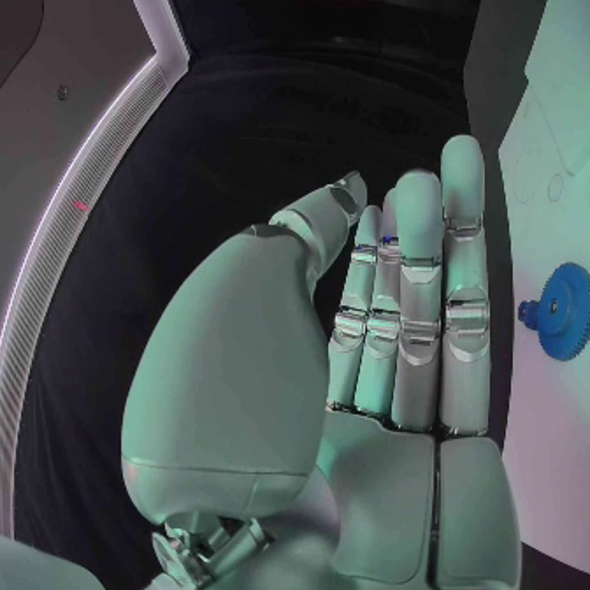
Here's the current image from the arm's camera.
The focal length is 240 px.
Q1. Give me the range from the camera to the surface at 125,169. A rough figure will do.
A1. About 0.94 m from the camera.

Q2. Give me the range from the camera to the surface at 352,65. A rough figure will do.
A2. About 0.82 m from the camera.

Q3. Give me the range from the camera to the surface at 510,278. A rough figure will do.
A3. About 0.20 m from the camera.

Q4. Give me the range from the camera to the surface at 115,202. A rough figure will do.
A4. About 0.89 m from the camera.

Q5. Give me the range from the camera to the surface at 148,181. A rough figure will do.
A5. About 0.87 m from the camera.

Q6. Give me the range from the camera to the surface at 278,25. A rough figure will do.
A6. About 0.86 m from the camera.

